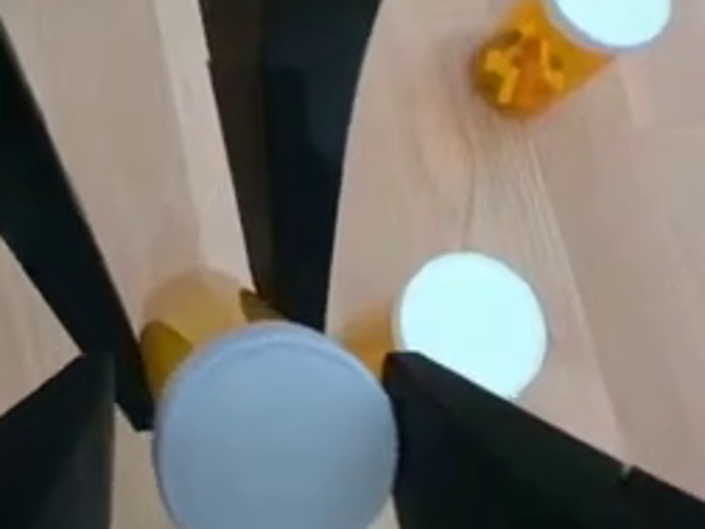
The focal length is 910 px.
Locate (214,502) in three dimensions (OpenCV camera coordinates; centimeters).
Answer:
(-1.5, 2.5, 9.6)

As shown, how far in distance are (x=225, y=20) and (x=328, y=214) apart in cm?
3.4

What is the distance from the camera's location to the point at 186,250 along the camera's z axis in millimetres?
323

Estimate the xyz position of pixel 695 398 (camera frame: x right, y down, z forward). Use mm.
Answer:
(123, 49, 372)

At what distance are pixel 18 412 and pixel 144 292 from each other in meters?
0.235

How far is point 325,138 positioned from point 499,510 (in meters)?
0.066

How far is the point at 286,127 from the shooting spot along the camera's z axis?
130 mm

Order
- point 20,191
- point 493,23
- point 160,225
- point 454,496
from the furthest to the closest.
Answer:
point 493,23 → point 160,225 → point 20,191 → point 454,496

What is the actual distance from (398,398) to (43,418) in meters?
0.039

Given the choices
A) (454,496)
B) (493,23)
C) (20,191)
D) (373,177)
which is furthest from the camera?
(493,23)

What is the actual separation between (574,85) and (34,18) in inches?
8.01

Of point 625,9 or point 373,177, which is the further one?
point 373,177

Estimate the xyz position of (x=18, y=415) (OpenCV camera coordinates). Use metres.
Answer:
(-0.032, 0.014, 0.083)

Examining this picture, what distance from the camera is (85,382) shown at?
92 millimetres

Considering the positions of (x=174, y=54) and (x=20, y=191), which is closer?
(x=20, y=191)

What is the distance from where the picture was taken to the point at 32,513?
2.51 inches

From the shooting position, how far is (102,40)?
33.2cm

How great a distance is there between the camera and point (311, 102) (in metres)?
0.129

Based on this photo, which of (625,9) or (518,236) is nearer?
(625,9)

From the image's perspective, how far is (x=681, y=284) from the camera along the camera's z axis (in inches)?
15.11

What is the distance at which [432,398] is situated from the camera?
0.095 meters

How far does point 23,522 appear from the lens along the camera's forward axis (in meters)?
0.062

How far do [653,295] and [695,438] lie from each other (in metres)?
0.054
